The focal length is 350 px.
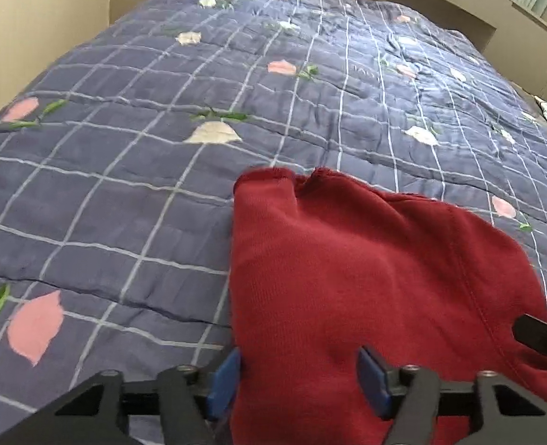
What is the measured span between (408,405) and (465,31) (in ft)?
6.572

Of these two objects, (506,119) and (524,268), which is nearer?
(524,268)

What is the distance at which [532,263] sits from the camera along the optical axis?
1.047 ft

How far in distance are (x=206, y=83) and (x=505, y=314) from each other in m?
0.400

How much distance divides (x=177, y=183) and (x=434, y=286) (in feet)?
0.726

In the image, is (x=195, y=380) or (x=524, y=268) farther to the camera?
(x=524, y=268)

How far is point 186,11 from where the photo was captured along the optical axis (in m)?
0.594

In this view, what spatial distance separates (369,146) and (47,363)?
1.267 feet

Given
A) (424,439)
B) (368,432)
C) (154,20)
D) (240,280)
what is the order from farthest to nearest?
(154,20) > (240,280) > (368,432) > (424,439)

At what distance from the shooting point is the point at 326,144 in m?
0.384

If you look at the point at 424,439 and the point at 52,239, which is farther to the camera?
the point at 52,239

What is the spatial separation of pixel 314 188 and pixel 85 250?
0.575ft

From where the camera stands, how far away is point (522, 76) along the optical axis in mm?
1438

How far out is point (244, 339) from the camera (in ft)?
0.561

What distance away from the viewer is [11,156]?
0.268 m

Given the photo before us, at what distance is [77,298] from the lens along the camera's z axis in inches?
8.08

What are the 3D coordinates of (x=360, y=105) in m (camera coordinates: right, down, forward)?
(0.119, -0.169, 0.468)

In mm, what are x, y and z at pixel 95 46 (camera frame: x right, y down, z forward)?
(-278, -280, 443)

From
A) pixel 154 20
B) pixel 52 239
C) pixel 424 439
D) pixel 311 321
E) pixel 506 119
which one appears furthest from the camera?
pixel 506 119

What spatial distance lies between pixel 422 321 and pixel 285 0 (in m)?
0.877

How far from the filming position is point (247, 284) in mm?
190

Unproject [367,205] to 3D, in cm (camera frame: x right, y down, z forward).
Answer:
(7.0, -1.3, 25.4)

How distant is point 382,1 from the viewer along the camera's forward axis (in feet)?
3.247
